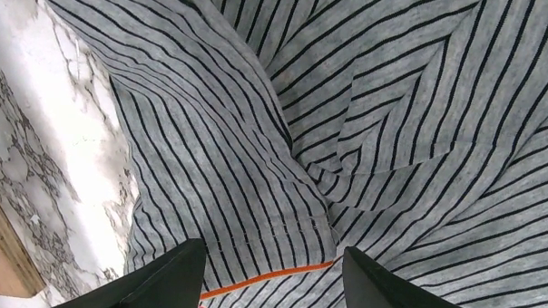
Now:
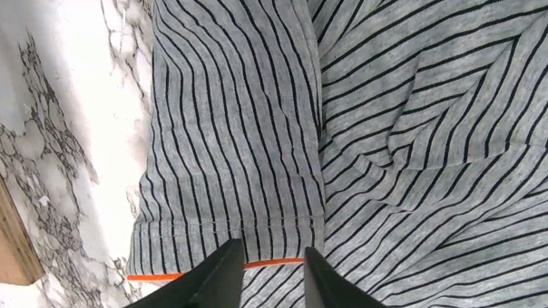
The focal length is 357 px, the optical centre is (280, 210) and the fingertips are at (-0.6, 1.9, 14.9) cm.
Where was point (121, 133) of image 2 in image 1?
[90, 154]
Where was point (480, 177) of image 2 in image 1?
[431, 177]
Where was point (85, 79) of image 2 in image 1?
[53, 106]
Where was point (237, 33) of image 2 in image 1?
[177, 64]
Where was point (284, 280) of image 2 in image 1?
[263, 286]
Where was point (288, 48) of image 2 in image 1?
[227, 66]
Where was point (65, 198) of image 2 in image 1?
[53, 216]
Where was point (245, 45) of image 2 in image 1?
[189, 72]
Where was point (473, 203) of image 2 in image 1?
[427, 204]
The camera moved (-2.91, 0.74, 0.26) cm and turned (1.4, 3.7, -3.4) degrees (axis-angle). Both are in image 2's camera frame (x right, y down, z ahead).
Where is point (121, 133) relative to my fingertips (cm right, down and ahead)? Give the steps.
Same point in image 1: (90, 154)
Lens distortion: small
With the camera's turn undone = (90, 154) rotated by (-1.4, -3.7, 3.4) degrees = (64, 149)
Shift in x = 64 − 121 = -57 px
Pixels from centre = 64 − 280 = -216 px
Depth = (focal length × move right − pixels from centre × move ahead) ÷ shift = (357 × (-2.91) − (-216) × 0.26) ÷ (-57) = (-1038.87 − (-56.16)) ÷ (-57) = -982.71 ÷ (-57) = 17.2 cm
Right of the camera = (x − centre x) × depth ÷ focal length = (121 − 280) × 17.2 ÷ 357 = -7.7 cm
Down from the camera = (y − centre y) × depth ÷ focal length = (133 − 210) × 17.2 ÷ 357 = -3.7 cm
Offset = (right, down, depth) − fingertips = (-7.7, -3.7, 17.2) − (-0.6, 1.9, 14.9) = (-7.1, -5.6, 2.3) cm
Would closing now pinch that exact spot? no
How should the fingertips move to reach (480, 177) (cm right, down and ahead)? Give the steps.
Same point in image 1: (431, 177)
Lens distortion: small
With the camera's turn undone = (431, 177) rotated by (-1.4, -3.7, 3.4) degrees = (406, 195)
Shift in x = 406 − 480 = -74 px
Pixels from centre = 406 − 280 = 126 px
Depth = (focal length × move right − pixels from centre × move ahead) ÷ shift = (357 × (-2.91) − 126 × 0.26) ÷ (-74) = (-1038.87 − 32.76) ÷ (-74) = -1071.63 ÷ (-74) = 14.5 cm
Right of the camera = (x − centre x) × depth ÷ focal length = (480 − 280) × 14.5 ÷ 357 = 8.1 cm
Down from the camera = (y − centre y) × depth ÷ focal length = (177 − 210) × 14.5 ÷ 357 = -1.3 cm
Offset = (right, down, depth) − fingertips = (8.1, -1.3, 14.5) − (-0.6, 1.9, 14.9) = (8.7, -3.2, -0.4) cm
Would closing now pinch that exact spot? no
